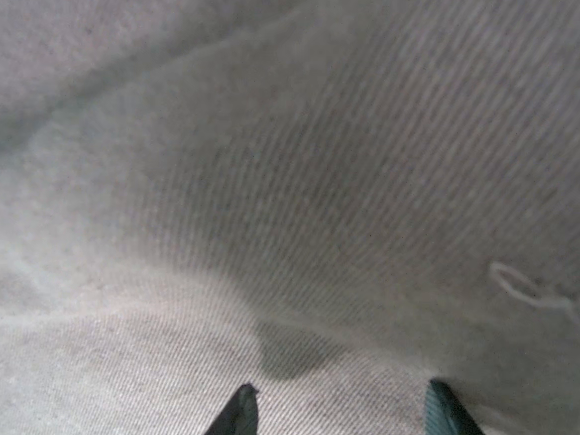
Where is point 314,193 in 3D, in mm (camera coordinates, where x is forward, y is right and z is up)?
(82, 7, 5)

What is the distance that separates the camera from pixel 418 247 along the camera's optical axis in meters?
0.077

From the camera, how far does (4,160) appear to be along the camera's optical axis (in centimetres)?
10.7

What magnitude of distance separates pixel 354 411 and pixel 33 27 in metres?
0.127

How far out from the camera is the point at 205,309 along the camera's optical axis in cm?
10.4

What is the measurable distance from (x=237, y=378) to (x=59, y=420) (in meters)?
0.082

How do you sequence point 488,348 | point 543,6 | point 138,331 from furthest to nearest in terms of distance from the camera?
point 138,331, point 488,348, point 543,6

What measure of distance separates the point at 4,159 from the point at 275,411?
0.342 feet

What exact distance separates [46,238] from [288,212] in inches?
2.88

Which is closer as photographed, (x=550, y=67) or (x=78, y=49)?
(x=550, y=67)

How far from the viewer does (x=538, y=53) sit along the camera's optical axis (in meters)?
0.058

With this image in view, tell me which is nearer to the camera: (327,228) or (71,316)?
(327,228)

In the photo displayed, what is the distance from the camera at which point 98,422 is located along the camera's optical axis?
0.136m

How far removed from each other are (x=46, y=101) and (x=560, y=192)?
12.7 centimetres

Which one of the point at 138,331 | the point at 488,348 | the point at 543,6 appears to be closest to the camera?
the point at 543,6

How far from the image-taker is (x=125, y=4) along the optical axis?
0.083 m

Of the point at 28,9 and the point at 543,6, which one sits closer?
the point at 543,6

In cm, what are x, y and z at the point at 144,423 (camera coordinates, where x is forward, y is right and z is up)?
(12.9, -5.0, -6.8)

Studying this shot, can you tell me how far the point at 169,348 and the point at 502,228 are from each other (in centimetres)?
10.2

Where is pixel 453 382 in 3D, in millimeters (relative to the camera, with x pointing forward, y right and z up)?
(85, 44, -41)

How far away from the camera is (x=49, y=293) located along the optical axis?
0.388 ft

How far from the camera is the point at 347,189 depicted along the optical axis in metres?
0.079

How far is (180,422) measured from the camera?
0.403ft
